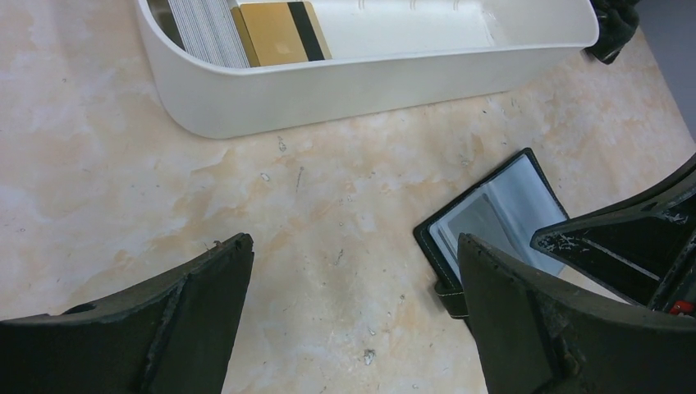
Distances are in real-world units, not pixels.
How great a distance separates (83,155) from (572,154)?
0.415 meters

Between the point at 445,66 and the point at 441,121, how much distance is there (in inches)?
3.37

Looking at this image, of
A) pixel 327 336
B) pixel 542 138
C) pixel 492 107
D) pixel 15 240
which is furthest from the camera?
pixel 542 138

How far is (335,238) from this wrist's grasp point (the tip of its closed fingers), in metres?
0.083

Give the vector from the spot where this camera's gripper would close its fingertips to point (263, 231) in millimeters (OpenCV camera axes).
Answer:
(-54, 1, 63)

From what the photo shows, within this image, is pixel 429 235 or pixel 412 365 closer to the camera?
pixel 412 365

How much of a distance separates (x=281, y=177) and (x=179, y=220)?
0.064m

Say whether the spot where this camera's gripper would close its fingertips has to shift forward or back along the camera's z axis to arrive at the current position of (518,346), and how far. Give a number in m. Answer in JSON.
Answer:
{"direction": "back", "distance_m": 0.056}

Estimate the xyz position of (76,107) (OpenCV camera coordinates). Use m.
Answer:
(-0.147, -0.048, 0.186)

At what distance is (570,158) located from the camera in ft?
1.203

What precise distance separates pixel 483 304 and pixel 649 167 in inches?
18.03

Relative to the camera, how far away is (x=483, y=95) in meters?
0.331

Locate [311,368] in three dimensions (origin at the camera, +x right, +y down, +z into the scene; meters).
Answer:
(-0.025, 0.100, 0.205)

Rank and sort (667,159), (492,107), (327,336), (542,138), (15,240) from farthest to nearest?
(667,159), (542,138), (492,107), (327,336), (15,240)

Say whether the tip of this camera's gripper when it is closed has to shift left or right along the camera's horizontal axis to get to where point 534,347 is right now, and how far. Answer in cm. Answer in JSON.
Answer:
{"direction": "right", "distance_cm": 4.3}

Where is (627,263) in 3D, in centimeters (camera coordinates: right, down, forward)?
(17.7, 4.3, 22.6)

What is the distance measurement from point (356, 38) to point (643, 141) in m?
0.405

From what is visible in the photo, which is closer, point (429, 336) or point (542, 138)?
point (429, 336)

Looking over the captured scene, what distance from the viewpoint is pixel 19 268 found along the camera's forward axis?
160mm

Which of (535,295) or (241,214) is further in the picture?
(241,214)

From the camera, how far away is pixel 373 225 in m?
0.246

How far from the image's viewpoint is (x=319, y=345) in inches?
8.27

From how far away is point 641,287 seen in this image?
22.4cm

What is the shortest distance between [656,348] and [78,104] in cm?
24.4

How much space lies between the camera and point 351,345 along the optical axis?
0.218 m

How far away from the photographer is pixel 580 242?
0.243m

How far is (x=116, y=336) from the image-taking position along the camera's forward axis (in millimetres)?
65
